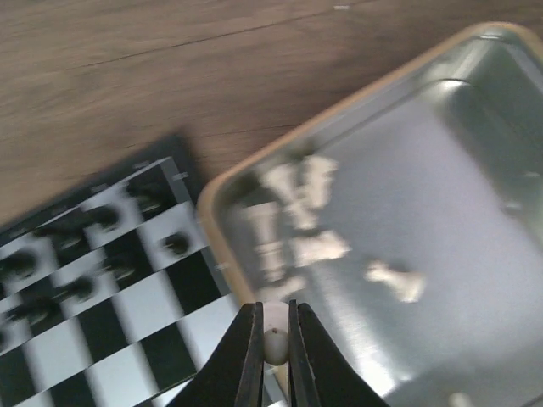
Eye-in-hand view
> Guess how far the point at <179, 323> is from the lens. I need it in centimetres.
approximately 19.5 centimetres
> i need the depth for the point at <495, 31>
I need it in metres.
approximately 0.165 metres
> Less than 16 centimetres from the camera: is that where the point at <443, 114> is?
nope
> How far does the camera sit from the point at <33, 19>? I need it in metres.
approximately 0.268 metres
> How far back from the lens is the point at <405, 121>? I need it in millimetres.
approximately 213 millimetres
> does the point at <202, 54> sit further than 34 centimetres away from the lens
nope
